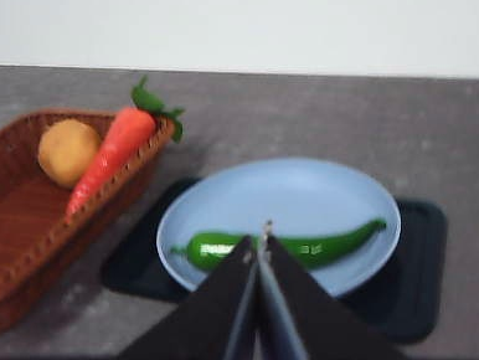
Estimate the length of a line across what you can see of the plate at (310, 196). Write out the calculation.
Real size ≈ 19.8 cm
Edge pixels: (161, 220), (400, 230)
Size in the image = √((400 − 161)² + (230 − 220)²) = 239 px
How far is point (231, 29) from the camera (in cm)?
81.2
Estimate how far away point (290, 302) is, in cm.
9.6
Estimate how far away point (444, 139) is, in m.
0.60
